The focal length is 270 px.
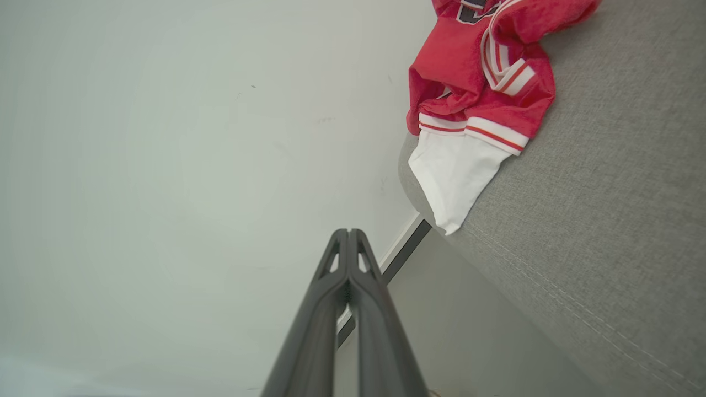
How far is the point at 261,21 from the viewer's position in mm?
535

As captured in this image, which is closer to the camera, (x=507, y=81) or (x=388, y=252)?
(x=507, y=81)

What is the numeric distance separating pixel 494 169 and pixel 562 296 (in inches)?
4.55

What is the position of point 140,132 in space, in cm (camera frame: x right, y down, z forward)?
(-45.9, -19.5, 57.1)

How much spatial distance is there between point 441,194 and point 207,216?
0.585 metres

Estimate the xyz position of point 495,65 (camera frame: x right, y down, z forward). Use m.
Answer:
(0.129, -0.141, 0.236)

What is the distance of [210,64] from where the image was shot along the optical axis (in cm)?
54.8

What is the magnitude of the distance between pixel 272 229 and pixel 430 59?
55.9 centimetres

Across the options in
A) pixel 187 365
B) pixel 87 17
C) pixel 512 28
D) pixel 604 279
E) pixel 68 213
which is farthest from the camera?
pixel 187 365

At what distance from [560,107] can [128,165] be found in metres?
0.769

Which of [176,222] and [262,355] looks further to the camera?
[262,355]

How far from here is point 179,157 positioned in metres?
0.606

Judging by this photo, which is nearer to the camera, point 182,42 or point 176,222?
point 182,42

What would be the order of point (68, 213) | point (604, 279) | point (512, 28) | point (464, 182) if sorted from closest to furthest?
point (604, 279) → point (512, 28) → point (464, 182) → point (68, 213)

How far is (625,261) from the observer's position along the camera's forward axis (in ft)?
0.472

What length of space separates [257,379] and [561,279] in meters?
1.001

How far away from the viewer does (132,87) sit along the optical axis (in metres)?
0.536

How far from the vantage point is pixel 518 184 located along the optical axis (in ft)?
0.719

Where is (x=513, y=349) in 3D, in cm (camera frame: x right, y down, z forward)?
(30.2, 23.9, 49.4)

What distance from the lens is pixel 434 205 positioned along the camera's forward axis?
0.324 metres

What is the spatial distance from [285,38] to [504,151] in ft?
1.750

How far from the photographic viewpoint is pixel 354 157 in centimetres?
68.3

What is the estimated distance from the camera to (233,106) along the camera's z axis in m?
0.586
